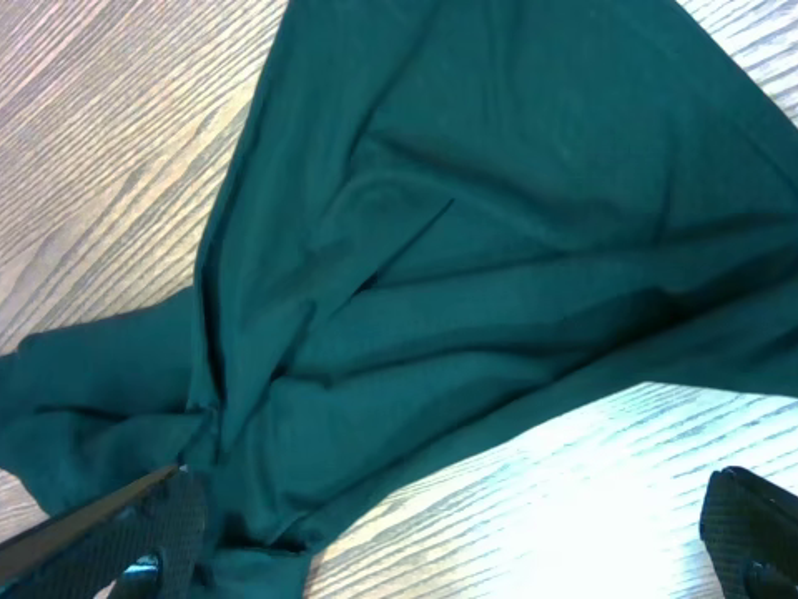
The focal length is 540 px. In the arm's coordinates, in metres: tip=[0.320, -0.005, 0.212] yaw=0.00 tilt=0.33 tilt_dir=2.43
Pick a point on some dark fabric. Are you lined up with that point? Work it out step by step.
Dark fabric: pixel (536, 223)
Going straight down, the gripper lands at: (551, 279)
Offset right in the picture ≈ -0.010 m
Offset up in the picture ≈ 0.030 m
Picture right, in the arm's axes = (cos(yaw), sin(yaw)) = (cos(0.00), sin(0.00)) = (1.000, 0.000)
Picture up, in the arm's axes = (-sin(yaw), cos(yaw)) = (0.000, 1.000)
Move = offset right · picture right + offset up · picture up = -0.010 · (1.000, 0.000) + 0.030 · (0.000, 1.000) = (-0.010, 0.030) m
Target = tip + move = (0.320, -0.005) + (-0.010, 0.030) = (0.310, 0.025) m
Length of the move = √((-0.010)² + 0.030²) = 0.032 m
Lined up (within 0.02 m)? 0.032 ≥ 0.02, so no
